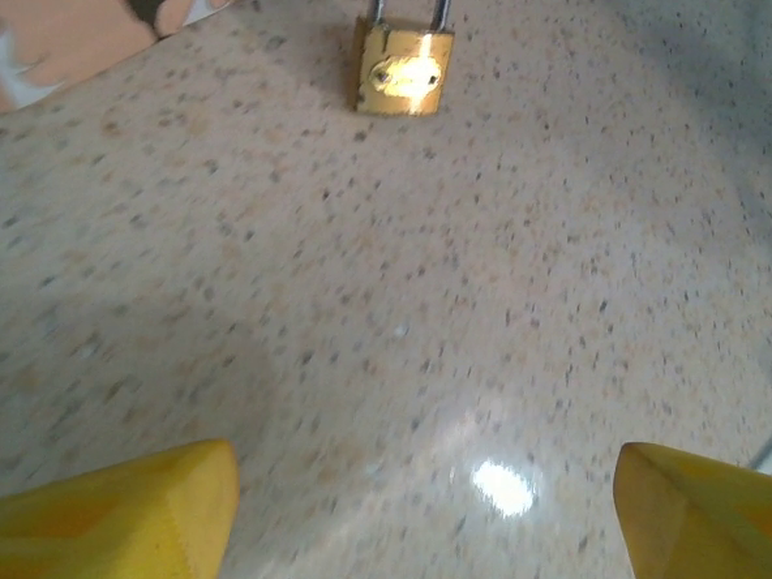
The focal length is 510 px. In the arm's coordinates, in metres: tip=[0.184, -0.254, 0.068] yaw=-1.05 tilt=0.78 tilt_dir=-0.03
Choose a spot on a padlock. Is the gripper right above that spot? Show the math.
Padlock: pixel (400, 56)
Where the gripper would land: (331, 435)
Offset right in the picture ≈ 0.009 m
Offset up in the picture ≈ 0.107 m
Picture right, in the arm's axes = (cos(yaw), sin(yaw)) = (cos(-1.05), sin(-1.05)) = (0.498, -0.867)
Picture up, in the arm's axes = (-sin(yaw), cos(yaw)) = (0.867, 0.498)
Move = offset right × picture right + offset up × picture up = 0.009 × (0.498, -0.867) + 0.107 × (0.867, 0.498) = (0.097, 0.045) m
Goal = tip + move = (0.184, -0.254) + (0.097, 0.045) = (0.281, -0.209) m
Length of the move = √(0.097² + 0.045²) = 0.107 m
Lined up (within 0.02 m)? 0.107 ≥ 0.02, so no
